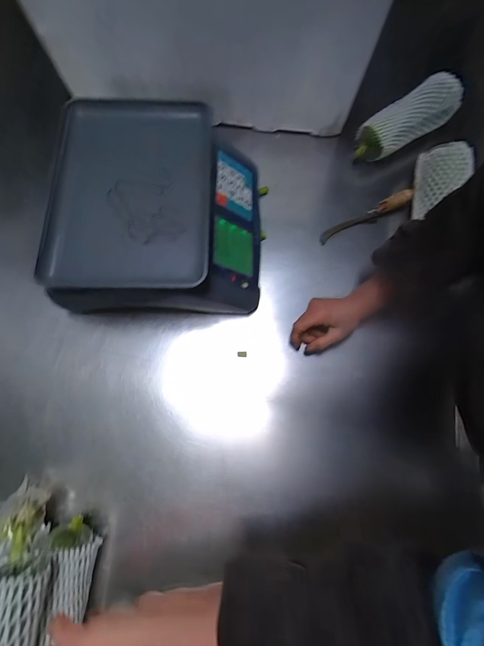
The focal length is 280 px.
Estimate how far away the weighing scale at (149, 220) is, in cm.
47.9
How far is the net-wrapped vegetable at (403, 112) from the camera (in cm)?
58.4
